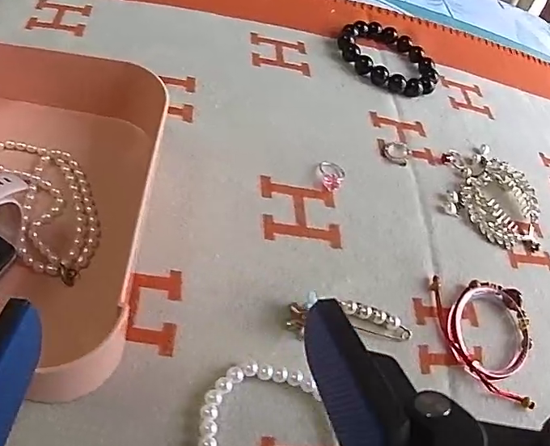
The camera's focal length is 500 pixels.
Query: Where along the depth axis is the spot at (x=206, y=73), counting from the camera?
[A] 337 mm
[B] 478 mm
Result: A
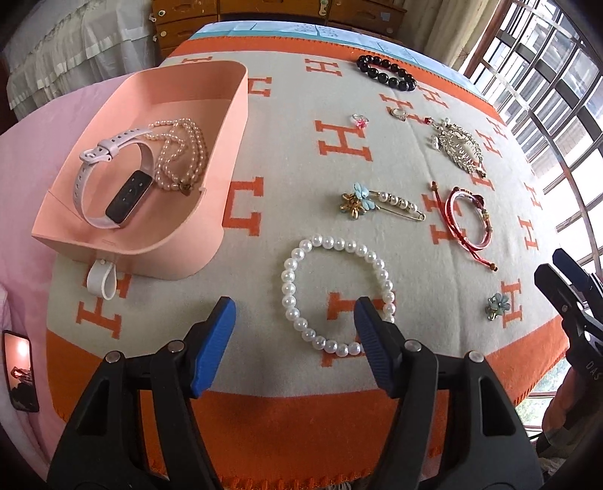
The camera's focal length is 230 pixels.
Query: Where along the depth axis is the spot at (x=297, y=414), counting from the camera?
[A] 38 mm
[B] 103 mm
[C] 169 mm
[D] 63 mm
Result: B
